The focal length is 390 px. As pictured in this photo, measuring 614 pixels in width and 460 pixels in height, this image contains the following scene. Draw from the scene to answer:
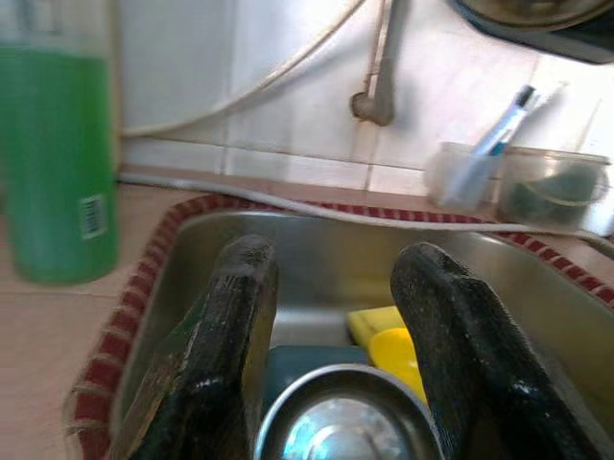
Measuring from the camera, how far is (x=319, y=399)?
1.000ft

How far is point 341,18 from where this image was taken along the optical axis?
1.245ft

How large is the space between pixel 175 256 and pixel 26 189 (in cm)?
13.4

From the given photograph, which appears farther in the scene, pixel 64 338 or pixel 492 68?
pixel 492 68

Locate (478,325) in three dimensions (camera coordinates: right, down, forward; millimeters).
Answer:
(28, 16, 64)

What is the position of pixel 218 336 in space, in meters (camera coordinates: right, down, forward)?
(-0.014, 0.017, 0.061)

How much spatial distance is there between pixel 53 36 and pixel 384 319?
41.2 cm

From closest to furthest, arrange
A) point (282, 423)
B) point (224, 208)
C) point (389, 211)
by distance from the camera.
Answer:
point (282, 423) → point (224, 208) → point (389, 211)

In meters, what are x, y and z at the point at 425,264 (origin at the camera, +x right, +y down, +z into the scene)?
(0.027, 0.008, 0.089)

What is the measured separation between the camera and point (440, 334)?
0.244 ft

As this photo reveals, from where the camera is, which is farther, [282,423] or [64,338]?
[282,423]

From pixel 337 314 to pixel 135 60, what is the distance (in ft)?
1.23

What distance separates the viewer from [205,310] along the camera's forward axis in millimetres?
66

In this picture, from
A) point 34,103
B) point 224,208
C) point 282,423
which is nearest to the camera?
point 34,103

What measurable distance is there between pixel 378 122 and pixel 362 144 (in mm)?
79

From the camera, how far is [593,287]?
1.205ft

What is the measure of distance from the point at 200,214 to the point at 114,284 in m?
0.15

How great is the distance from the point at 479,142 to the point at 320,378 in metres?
0.34

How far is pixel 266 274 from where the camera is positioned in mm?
81

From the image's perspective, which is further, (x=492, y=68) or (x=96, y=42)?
(x=492, y=68)

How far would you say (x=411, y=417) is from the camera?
30.2 centimetres

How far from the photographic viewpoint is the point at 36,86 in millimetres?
191

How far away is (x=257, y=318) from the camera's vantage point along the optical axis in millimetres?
68
